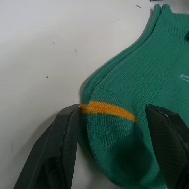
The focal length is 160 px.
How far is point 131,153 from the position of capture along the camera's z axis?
0.290ft

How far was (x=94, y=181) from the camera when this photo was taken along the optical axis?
90 mm

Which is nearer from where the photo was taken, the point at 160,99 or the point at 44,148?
the point at 44,148

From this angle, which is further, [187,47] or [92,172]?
[187,47]

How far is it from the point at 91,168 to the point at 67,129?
0.110ft

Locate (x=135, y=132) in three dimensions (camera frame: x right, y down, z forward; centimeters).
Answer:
(2.5, 2.3, 9.2)

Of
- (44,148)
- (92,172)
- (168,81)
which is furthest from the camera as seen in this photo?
(168,81)

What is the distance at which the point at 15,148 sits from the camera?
85 mm

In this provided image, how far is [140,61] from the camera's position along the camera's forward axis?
128mm

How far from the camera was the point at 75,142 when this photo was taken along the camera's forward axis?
3.11 inches

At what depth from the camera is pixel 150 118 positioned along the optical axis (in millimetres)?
85

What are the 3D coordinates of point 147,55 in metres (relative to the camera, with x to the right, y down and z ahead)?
(0.047, -0.034, 0.134)

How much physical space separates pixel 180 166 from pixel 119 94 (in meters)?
0.06

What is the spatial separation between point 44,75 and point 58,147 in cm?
6.1

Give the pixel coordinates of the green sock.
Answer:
(150, 90)

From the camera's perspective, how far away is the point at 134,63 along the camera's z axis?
0.409 feet

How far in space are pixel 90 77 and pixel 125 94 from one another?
0.090 feet

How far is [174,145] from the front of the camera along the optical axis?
63 millimetres
